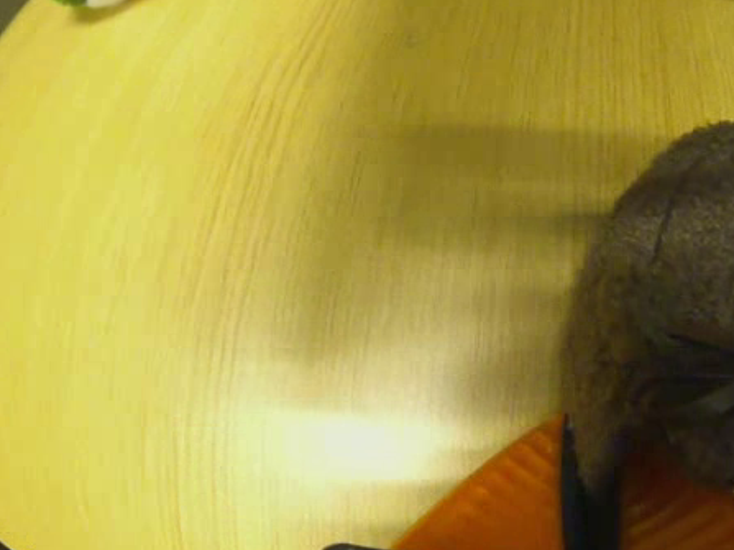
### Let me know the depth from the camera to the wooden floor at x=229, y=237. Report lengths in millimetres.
196 millimetres

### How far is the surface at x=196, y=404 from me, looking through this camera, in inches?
7.3 inches

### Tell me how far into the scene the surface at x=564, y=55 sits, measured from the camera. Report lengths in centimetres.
18.3 centimetres

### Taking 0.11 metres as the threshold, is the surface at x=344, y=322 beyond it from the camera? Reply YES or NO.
YES

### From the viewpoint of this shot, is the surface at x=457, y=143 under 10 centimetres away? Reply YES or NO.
NO

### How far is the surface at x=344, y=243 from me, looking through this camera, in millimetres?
184 millimetres

